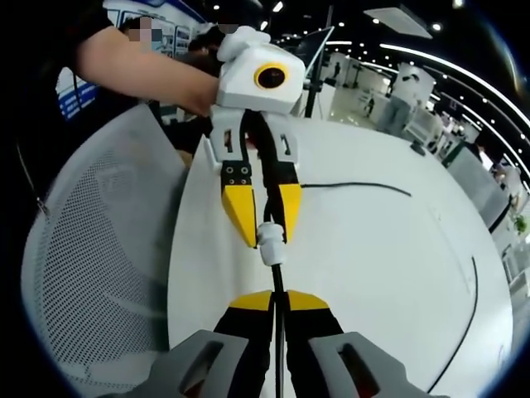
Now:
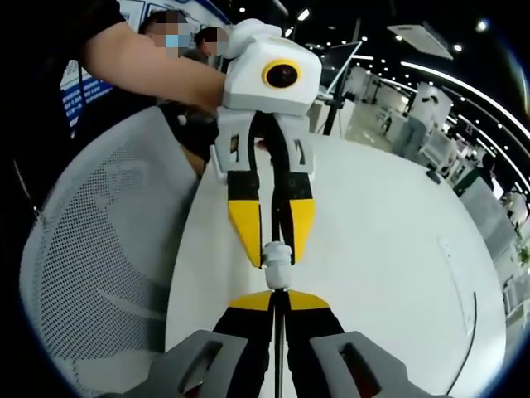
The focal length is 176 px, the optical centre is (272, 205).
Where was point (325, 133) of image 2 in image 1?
[306, 115]
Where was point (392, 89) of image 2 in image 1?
[372, 72]
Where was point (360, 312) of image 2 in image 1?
[360, 277]
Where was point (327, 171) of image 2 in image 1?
[312, 151]
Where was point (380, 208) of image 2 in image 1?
[367, 181]
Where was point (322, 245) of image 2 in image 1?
[314, 217]
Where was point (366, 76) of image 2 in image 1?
[346, 61]
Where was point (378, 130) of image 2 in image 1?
[361, 113]
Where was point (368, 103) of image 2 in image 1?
[349, 87]
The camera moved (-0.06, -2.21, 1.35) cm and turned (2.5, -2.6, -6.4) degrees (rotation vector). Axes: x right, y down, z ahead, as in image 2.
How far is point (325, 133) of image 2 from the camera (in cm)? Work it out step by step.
Same point in image 1: (306, 115)
Lens distortion: too large to triangulate
Estimated depth ≈ 72.2 cm
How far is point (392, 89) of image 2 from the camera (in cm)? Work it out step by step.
Same point in image 1: (372, 72)
Lens distortion: too large to triangulate
Estimated depth ≈ 327.1 cm
